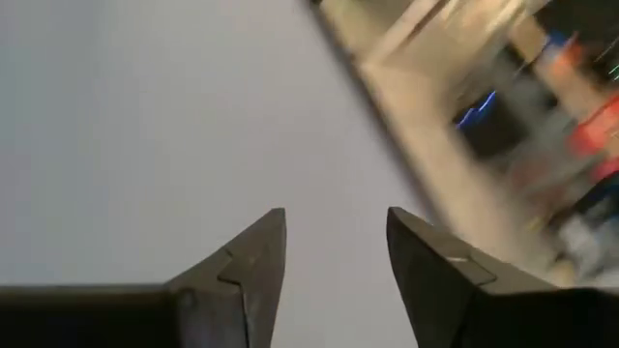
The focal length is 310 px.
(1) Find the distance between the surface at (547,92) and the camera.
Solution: 99.2 inches
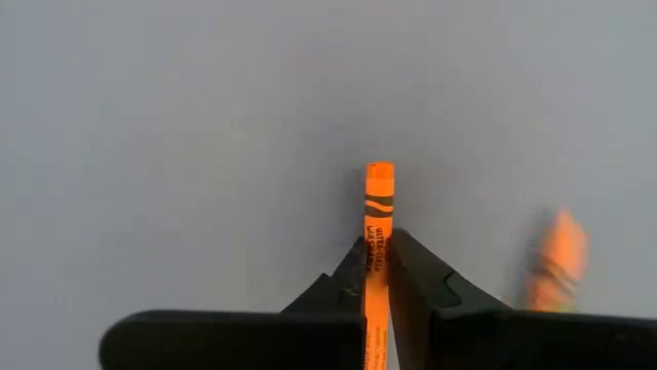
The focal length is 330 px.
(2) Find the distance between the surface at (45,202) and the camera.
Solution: 4.3 inches
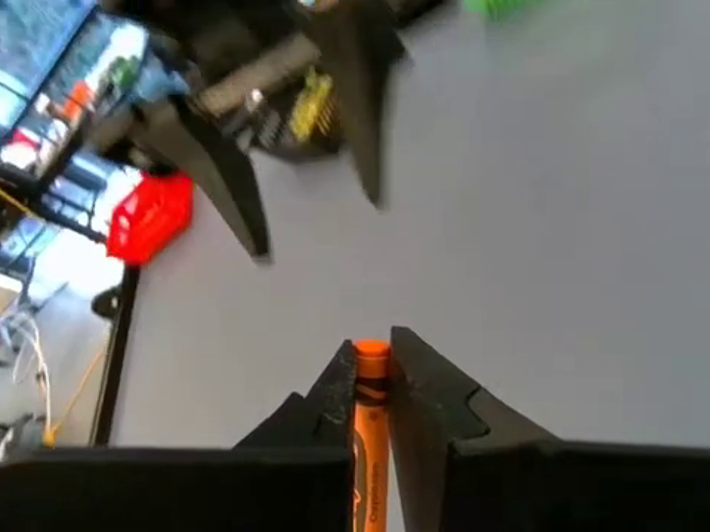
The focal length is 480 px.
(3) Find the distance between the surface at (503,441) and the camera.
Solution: 2.4 inches
